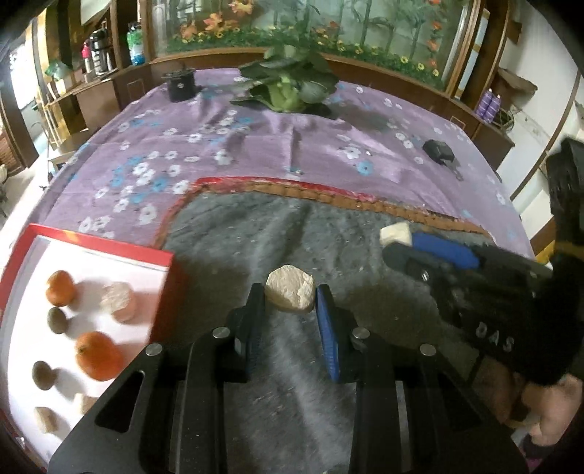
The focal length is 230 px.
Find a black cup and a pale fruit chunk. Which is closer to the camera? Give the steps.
Black cup: pixel (181, 83), depth: about 32.7 cm
Pale fruit chunk: pixel (289, 294), depth: about 11.5 cm
Comparison: 11.5 < 32.7
Closer: pale fruit chunk
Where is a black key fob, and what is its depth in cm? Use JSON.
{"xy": [438, 150], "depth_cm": 29.8}
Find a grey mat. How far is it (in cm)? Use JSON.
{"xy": [256, 232], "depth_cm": 18.5}
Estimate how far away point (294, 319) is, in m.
0.150
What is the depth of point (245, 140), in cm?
27.4
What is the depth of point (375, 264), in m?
0.181
